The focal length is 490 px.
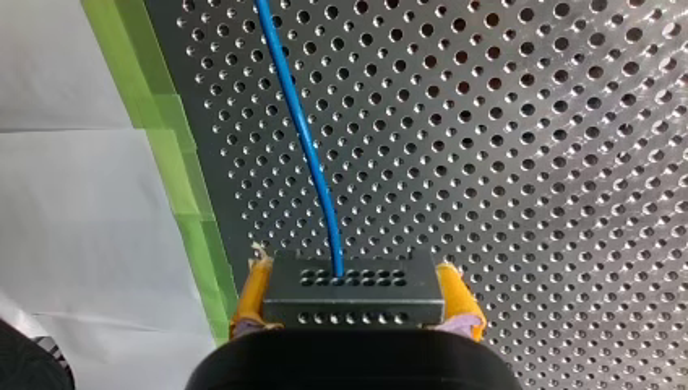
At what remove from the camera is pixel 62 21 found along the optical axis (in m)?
0.370

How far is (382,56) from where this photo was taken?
333mm

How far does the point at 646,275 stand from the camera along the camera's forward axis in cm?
37.4

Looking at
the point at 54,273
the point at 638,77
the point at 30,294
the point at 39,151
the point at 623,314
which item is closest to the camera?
the point at 638,77

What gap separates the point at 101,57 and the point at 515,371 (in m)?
0.440

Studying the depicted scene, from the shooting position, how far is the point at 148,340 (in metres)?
0.562

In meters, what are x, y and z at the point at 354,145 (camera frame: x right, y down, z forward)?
(0.006, -0.048, 0.369)

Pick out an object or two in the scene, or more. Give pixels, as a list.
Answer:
- grey perforated connector (351, 291)
- blue cable (301, 129)

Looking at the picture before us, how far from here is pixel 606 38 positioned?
0.973 ft

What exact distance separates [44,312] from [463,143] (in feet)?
1.799

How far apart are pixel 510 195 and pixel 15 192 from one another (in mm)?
464

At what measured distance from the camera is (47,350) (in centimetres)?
64.9

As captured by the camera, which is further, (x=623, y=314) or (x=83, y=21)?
(x=623, y=314)

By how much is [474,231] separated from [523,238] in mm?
37

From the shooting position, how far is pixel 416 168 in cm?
37.3

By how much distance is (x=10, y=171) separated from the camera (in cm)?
46.8

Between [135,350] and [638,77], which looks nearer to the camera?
[638,77]

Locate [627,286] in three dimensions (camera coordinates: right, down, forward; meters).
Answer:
(0.220, 0.061, 0.384)
